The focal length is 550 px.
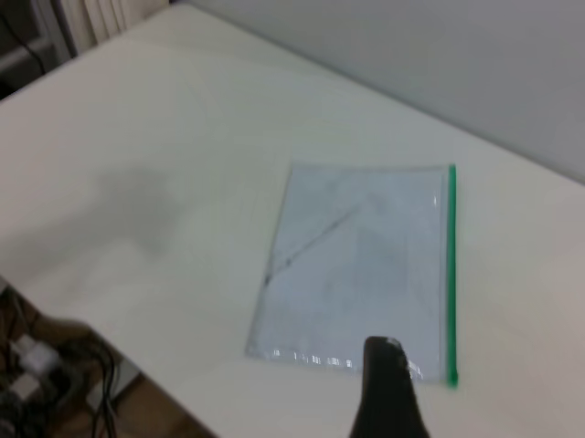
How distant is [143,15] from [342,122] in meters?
0.461

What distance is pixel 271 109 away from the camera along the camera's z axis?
87.4cm

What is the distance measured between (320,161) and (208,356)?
1.072 ft

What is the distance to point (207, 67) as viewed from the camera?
3.105ft

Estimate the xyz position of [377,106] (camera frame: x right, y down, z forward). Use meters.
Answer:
(0.141, -0.185, 0.873)

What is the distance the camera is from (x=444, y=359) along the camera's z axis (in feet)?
1.996

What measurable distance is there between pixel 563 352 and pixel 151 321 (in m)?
0.463

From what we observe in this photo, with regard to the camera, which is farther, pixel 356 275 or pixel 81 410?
pixel 81 410

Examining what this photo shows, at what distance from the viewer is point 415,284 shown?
67.3cm

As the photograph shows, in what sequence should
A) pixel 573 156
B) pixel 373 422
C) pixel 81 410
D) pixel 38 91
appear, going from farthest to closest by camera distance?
pixel 81 410
pixel 38 91
pixel 573 156
pixel 373 422

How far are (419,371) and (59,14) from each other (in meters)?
0.870

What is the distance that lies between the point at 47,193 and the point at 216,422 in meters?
0.411

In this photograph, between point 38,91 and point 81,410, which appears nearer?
point 38,91

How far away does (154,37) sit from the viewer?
1.003 meters

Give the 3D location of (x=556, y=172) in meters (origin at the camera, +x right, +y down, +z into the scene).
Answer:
(0.370, -0.072, 0.773)

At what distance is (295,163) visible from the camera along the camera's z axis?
800 mm

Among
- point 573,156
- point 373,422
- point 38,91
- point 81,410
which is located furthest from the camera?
point 81,410

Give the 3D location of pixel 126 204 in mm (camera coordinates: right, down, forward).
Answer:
(-220, -26, 763)

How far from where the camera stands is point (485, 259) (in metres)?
0.690

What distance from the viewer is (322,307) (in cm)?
65.7

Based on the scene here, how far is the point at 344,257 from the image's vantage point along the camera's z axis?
699 mm

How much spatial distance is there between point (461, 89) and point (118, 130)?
0.508 meters

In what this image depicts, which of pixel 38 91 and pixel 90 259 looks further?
pixel 38 91
